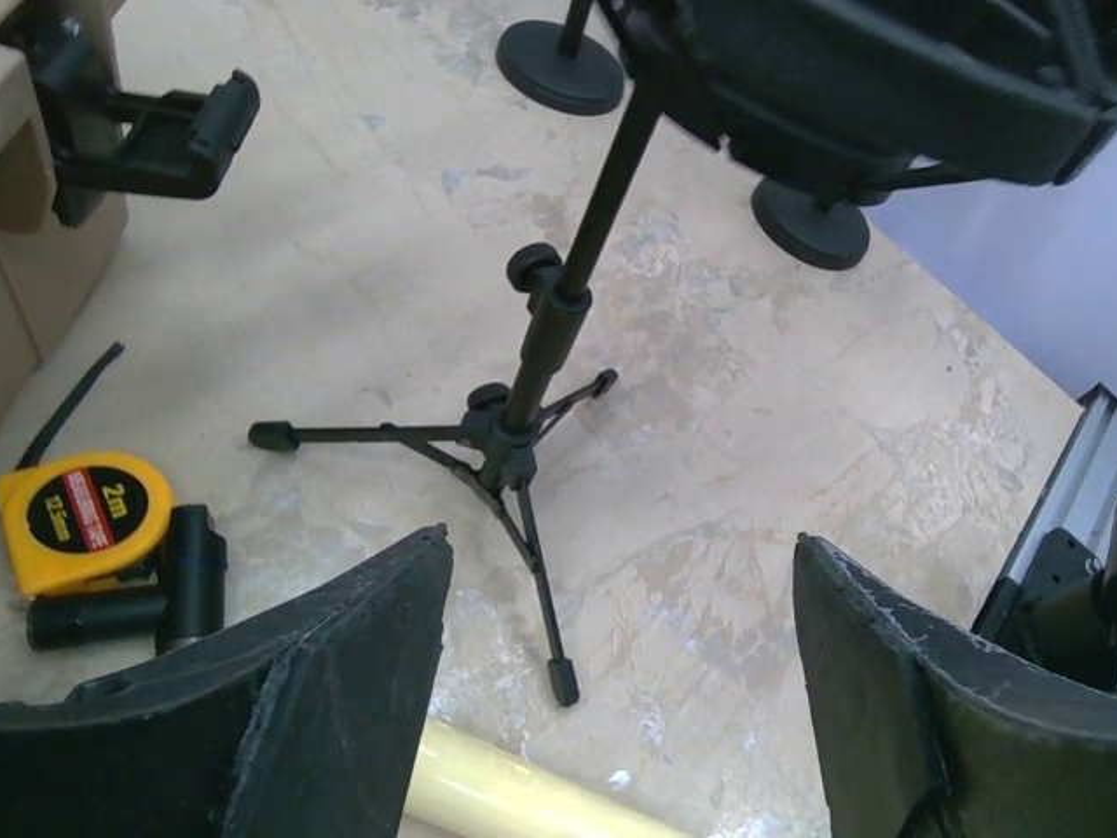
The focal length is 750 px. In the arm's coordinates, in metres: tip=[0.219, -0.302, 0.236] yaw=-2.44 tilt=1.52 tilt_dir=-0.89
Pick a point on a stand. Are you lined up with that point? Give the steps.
Stand: at (510, 419)
Going straight down, the gripper lands at: (471, 773)
Gap right in the image ≈ -0.011 m (as if seen from straight overhead; perspective puts the point's pixel right of the landing spot)
Gap up in the image ≈ 0.132 m
Image right, in the arm's axes = (cos(yaw), sin(yaw)) = (cos(-2.44), sin(-2.44)) = (-0.764, -0.645)
Image up, in the arm's axes = (-sin(yaw), cos(yaw)) = (0.645, -0.764)
Move = gap right × image right + gap up × image up = -0.011 × (-0.764, -0.645) + 0.132 × (0.645, -0.764) = (0.094, -0.094) m
Target = tip + move = (0.219, -0.302) + (0.094, -0.094) = (0.313, -0.396) m
Distance to move = √(0.094² + (-0.094)²) = 0.133 m
Lined up (within 0.02 m)? 0.133 ≥ 0.02, so no
